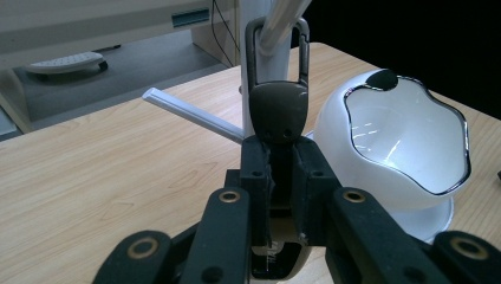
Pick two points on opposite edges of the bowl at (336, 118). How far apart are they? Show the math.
Physical size ~ 12.1 cm
Edges: (331, 96), (457, 189)
Size in pixels = sqrt((457 - 331)**2 + (189 - 96)**2) = 157 px
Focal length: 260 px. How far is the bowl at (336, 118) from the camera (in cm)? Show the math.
Depth = focal length * physical size / size in pixels = 260 * 12.1 / 157 = 20.0 cm
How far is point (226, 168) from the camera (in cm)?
29.7
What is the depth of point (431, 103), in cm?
24.8
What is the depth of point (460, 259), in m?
0.052
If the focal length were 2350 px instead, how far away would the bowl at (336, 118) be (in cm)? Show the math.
Depth = focal length * physical size / size in pixels = 2350 * 12.1 / 157 = 181.1 cm
